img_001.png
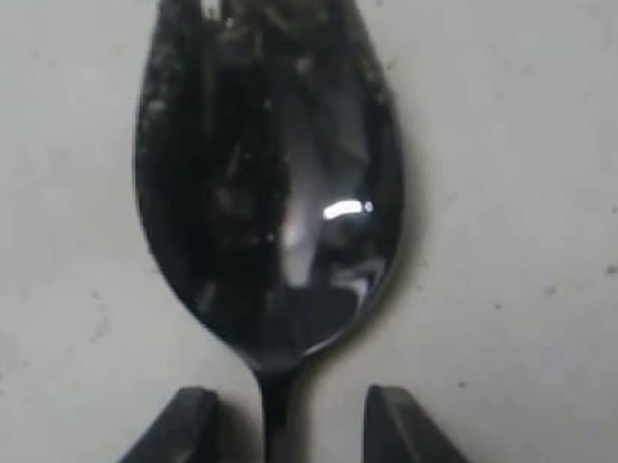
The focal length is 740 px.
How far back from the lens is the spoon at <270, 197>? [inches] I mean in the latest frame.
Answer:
4.1
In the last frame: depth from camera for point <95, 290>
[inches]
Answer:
4.8
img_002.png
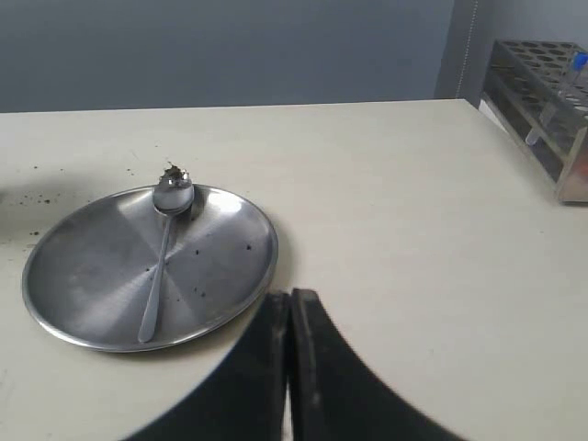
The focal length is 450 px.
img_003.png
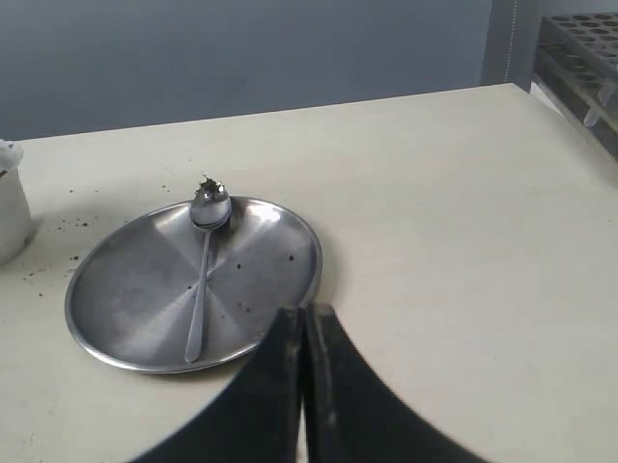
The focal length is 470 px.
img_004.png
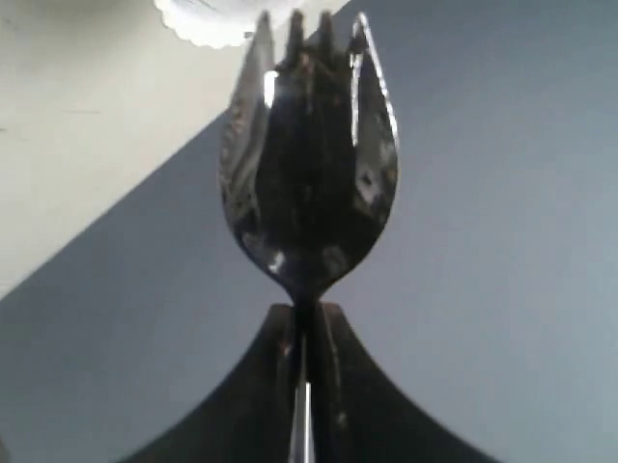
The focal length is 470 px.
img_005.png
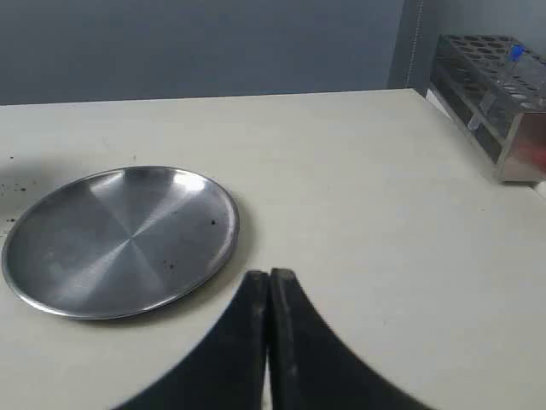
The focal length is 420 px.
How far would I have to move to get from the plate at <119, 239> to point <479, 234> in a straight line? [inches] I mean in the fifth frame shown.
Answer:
13.5
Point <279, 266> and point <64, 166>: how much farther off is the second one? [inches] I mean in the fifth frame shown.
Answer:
4.9
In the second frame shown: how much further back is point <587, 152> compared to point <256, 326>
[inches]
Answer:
13.5
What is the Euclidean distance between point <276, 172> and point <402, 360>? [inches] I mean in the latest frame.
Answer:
10.1
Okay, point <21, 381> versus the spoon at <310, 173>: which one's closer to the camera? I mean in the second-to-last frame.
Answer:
spoon at <310, 173>
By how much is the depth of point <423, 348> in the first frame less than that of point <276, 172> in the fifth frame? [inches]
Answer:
14.8
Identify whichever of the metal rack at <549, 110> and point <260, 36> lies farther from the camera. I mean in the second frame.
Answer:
point <260, 36>
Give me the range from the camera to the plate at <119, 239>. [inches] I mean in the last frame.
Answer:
15.2
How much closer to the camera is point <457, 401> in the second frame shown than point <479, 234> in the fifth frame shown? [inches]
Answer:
4.7
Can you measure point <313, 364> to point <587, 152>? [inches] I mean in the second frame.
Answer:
18.1
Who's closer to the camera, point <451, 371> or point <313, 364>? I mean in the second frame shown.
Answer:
point <313, 364>
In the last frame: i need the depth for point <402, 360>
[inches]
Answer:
11.6
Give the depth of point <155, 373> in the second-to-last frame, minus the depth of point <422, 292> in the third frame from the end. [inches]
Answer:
8.4
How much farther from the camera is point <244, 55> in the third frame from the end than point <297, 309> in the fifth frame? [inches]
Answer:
29.9
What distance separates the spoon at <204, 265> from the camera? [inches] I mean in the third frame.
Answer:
16.4
